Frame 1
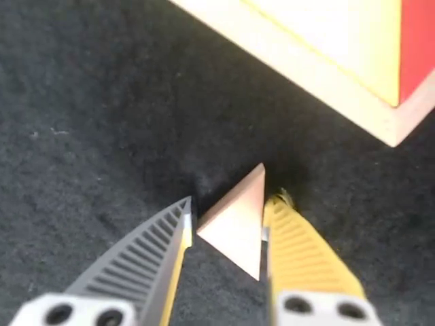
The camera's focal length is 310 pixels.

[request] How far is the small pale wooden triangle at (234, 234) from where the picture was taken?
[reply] The small pale wooden triangle at (234, 234) has a depth from the camera of 115 mm.
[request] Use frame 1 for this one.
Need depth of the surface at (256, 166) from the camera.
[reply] The scene depth at the surface at (256, 166) is 111 mm.
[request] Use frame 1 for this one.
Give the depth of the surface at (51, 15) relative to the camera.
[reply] Measured from the camera, the surface at (51, 15) is 89 mm away.
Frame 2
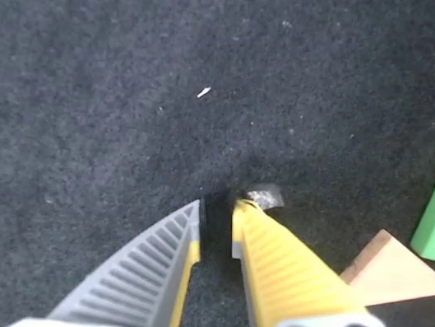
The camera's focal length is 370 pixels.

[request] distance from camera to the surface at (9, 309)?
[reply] From the viewpoint of this photo, the surface at (9, 309) is 132 mm away.
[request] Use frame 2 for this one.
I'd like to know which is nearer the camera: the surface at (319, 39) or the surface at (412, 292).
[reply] Of the surface at (319, 39) and the surface at (412, 292), the lower depth value goes to the surface at (319, 39).
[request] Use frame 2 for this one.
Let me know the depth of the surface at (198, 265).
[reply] Measured from the camera, the surface at (198, 265) is 131 mm away.
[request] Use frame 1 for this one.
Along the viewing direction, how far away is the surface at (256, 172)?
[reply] Along the camera's viewing axis, the surface at (256, 172) is 109 mm out.
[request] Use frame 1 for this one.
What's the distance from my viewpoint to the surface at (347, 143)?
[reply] The surface at (347, 143) is at a depth of 107 mm.
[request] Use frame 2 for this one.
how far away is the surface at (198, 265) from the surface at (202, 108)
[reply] In the real scene, the surface at (202, 108) and the surface at (198, 265) are separated by 55 mm, point to point.
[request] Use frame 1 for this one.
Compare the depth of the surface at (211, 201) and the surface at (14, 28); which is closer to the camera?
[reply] Of the surface at (211, 201) and the surface at (14, 28), the shallower in depth is the surface at (14, 28).
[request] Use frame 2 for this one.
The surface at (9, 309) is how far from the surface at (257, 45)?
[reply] The segment joining the surface at (257, 45) and the surface at (9, 309) has a length of 122 mm.
